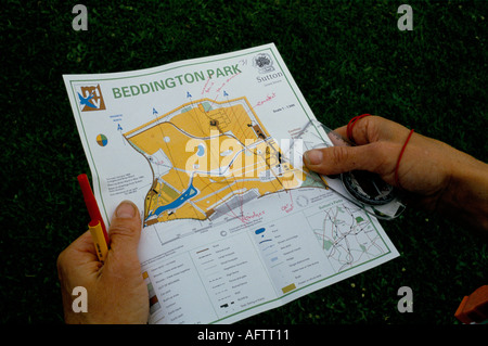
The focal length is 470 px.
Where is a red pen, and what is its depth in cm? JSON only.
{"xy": [92, 204], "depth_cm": 38.5}
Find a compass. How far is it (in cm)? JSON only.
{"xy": [368, 188], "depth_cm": 44.9}
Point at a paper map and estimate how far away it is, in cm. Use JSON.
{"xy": [220, 183], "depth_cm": 43.9}
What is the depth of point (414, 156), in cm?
43.5
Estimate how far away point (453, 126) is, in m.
0.553
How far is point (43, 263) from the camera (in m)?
0.469
